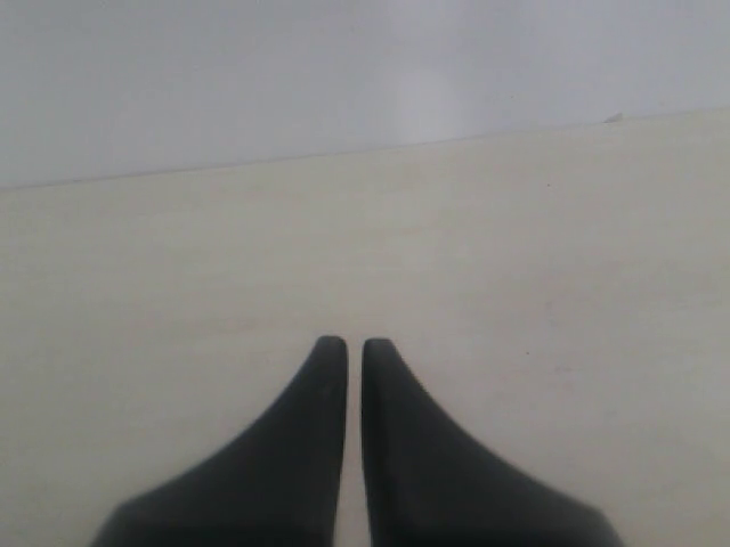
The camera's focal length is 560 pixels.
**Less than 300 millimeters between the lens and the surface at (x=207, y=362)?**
no

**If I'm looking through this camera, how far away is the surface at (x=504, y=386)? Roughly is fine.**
357 millimeters

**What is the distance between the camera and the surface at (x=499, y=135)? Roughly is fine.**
617 millimeters

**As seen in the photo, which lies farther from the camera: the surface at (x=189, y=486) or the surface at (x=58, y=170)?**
the surface at (x=58, y=170)

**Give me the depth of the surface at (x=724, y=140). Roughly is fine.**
608 millimeters

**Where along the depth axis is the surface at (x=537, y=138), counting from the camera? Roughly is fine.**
629 millimeters

